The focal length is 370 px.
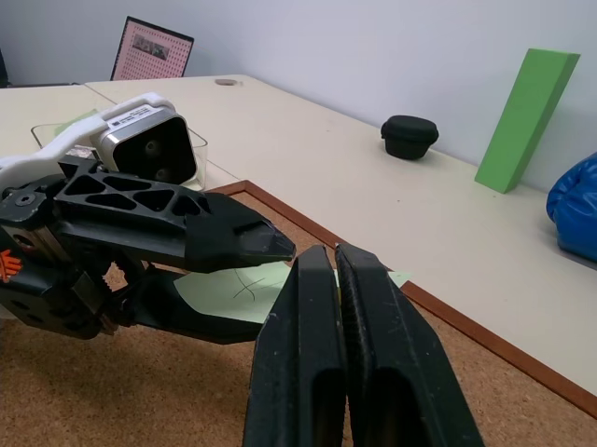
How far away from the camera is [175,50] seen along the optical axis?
0.96 meters

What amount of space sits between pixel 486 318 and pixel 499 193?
29.5 cm

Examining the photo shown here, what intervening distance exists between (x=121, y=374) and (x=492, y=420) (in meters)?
0.21

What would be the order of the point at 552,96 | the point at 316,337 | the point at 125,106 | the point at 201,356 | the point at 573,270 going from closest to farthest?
the point at 316,337 < the point at 125,106 < the point at 201,356 < the point at 573,270 < the point at 552,96

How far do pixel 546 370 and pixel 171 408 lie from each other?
0.23m

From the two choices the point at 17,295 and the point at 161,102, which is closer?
the point at 17,295

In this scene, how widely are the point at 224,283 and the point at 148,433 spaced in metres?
0.10

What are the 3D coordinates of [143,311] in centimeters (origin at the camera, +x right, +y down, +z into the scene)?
(-6.2, 3.6, 15.0)

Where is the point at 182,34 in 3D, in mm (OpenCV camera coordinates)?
(-288, -490, 941)

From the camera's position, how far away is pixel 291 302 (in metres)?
0.07

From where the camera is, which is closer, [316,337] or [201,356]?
[316,337]

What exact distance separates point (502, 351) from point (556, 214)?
23.3 centimetres

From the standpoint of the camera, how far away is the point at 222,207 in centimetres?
12.1

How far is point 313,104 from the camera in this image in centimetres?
77.8

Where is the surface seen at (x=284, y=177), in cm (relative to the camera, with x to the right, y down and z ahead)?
(-1.2, -5.8, 45.7)

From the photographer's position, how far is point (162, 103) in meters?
0.17

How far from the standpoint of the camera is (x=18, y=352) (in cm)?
19.6

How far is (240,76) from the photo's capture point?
893 mm

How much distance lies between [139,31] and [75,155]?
3.511 ft

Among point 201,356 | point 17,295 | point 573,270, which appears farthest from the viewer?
point 573,270

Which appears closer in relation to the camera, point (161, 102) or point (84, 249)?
point (84, 249)

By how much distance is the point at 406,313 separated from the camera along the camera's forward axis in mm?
68

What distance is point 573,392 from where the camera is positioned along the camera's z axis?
0.23 metres
